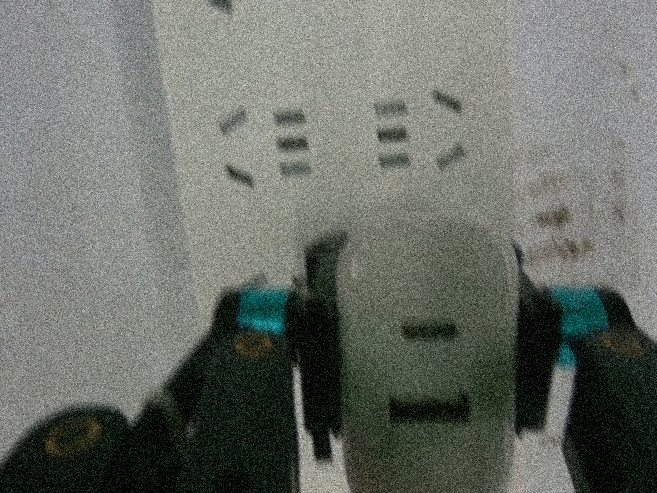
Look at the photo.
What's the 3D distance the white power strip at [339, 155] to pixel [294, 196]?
Approx. 1.5 cm.
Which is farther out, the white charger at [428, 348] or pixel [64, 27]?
Pixel [64, 27].
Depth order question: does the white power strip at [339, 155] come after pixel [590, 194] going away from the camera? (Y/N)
N.
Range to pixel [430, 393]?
Approx. 7.9 cm.
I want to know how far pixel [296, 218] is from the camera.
Approx. 11.4 cm.
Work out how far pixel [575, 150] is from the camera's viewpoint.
Approx. 13.3 cm.
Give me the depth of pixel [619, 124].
Approx. 13.1 cm.
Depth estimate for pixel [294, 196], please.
Approx. 11.3 cm.
